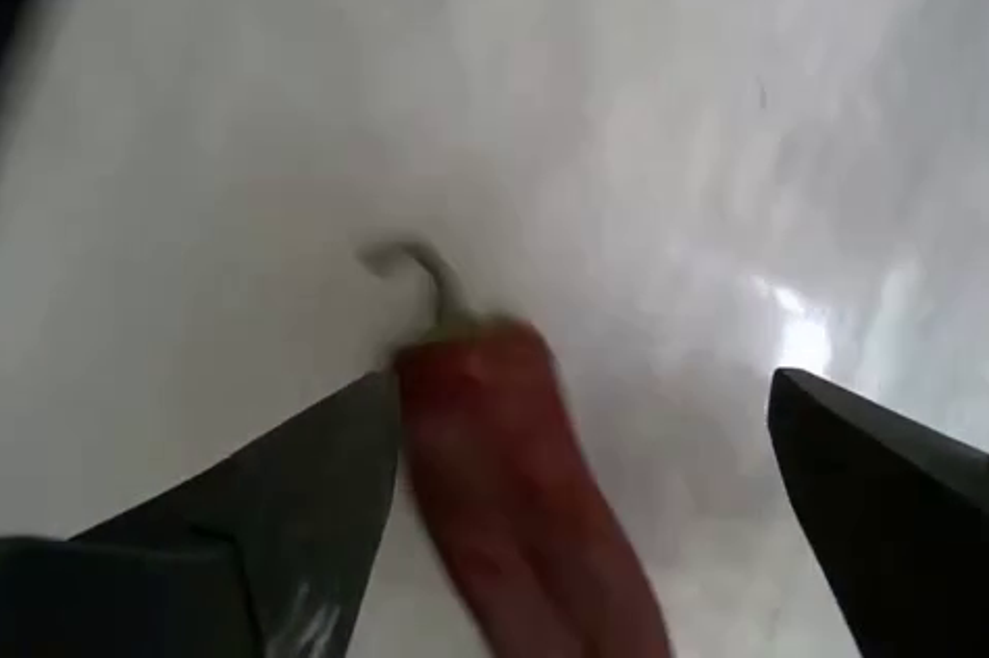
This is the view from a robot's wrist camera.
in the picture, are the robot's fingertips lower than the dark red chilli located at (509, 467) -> No.
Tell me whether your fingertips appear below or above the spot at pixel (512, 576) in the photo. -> In the photo, the fingertips are above the spot at pixel (512, 576).
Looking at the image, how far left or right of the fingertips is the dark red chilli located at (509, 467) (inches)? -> Something like 0.5 in left.
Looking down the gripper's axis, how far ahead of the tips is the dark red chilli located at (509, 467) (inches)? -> Looks like 0.5 in.
